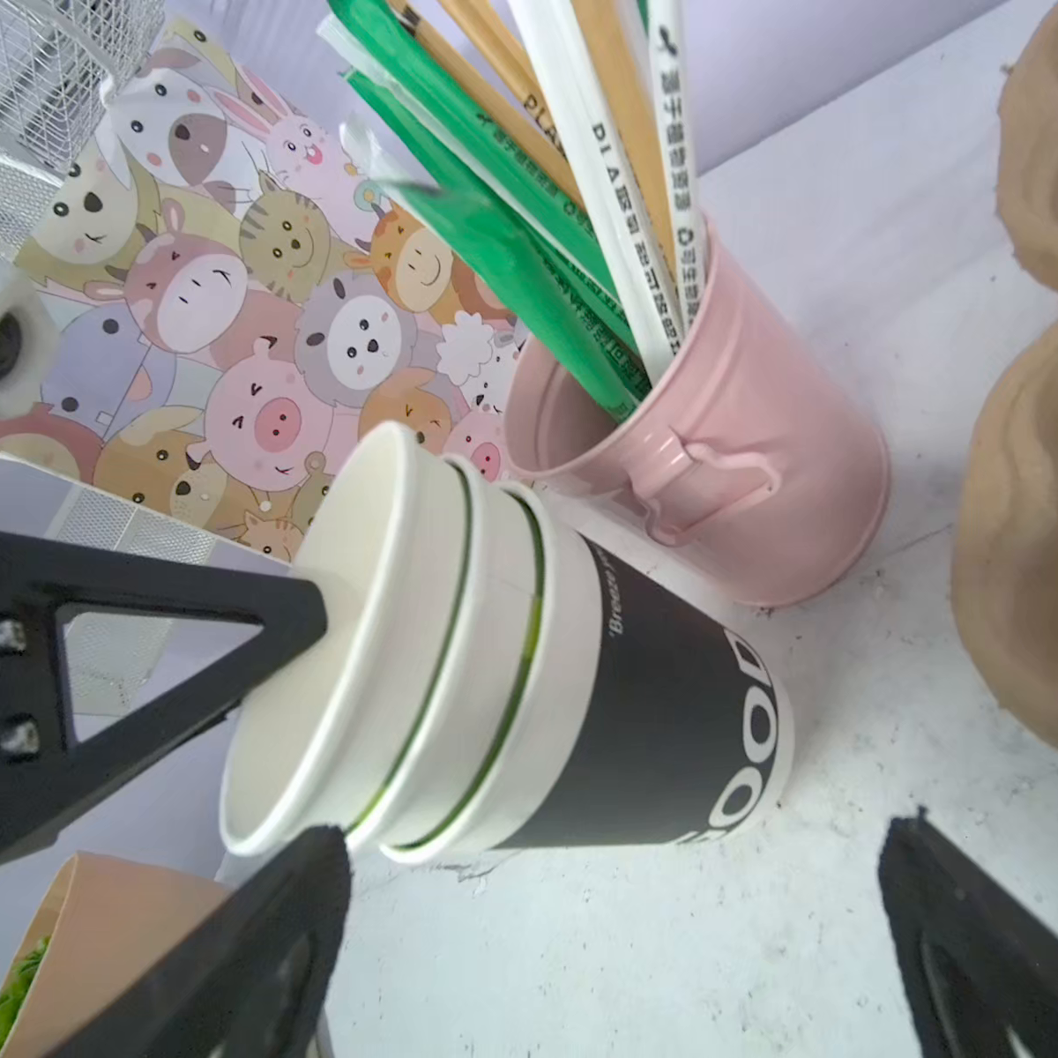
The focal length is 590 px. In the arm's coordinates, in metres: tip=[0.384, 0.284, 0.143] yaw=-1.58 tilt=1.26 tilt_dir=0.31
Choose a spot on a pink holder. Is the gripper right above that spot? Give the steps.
Pink holder: at (744, 468)
Where the gripper would land: (927, 928)
Offset right in the image ≈ 0.011 m (as if seen from straight overhead; perspective puts the point's pixel left of the landing spot)
Offset up in the image ≈ 0.101 m
Image right, in the arm's axes = (cos(yaw), sin(yaw)) = (cos(-1.58), sin(-1.58)) = (-0.009, -1.000)
Image up, in the arm's axes = (-sin(yaw), cos(yaw)) = (1.000, -0.009)
Move = offset right × image right + offset up × image up = 0.011 × (-0.009, -1.000) + 0.101 × (1.000, -0.009) = (0.101, -0.012) m
New position = tip + move = (0.384, 0.284) + (0.101, -0.012) = (0.485, 0.272) m
Distance to move = √(0.101² + (-0.012)²) = 0.102 m
Lined up (within 0.02 m)? 0.102 ≥ 0.02, so no
